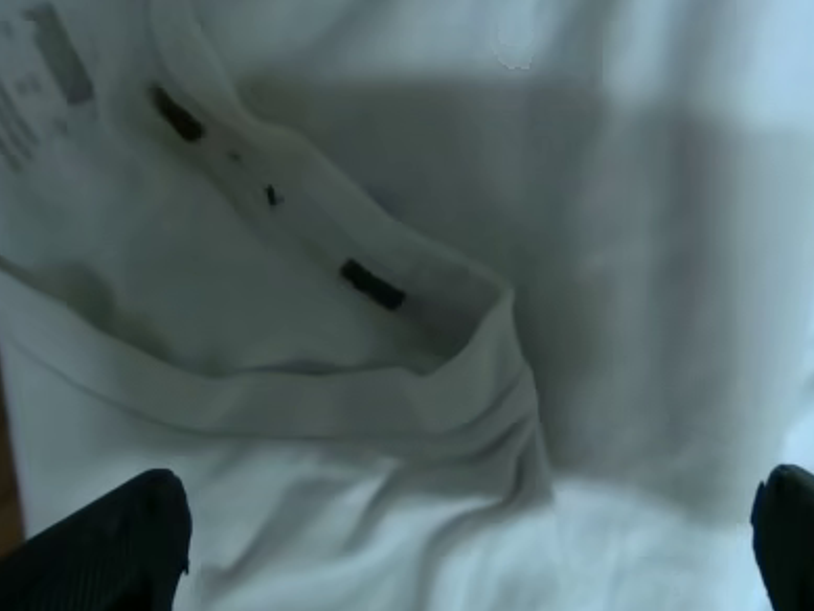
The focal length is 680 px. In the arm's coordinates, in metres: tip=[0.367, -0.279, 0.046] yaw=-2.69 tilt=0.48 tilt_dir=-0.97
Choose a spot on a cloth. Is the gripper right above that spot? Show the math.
Cloth: pixel (415, 149)
Spot straight below the gripper: (487, 425)
Gap right in the picture ≈ -0.015 m
Gap up in the picture ≈ 0.060 m
Picture right, in the arm's axes = (cos(yaw), sin(yaw)) = (cos(-2.69), sin(-2.69)) = (-0.900, -0.436)
Picture up, in the arm's axes = (-sin(yaw), cos(yaw)) = (0.436, -0.900)
Move = gap right × picture right + gap up × picture up = -0.015 × (-0.900, -0.436) + 0.060 × (0.436, -0.900) = (0.040, -0.047) m
New position = tip + move = (0.367, -0.279) + (0.040, -0.047) = (0.407, -0.326) m
Distance to move = √(0.040² + (-0.047)²) = 0.062 m
Lined up (within 0.02 m)? 0.062 ≥ 0.02, so no
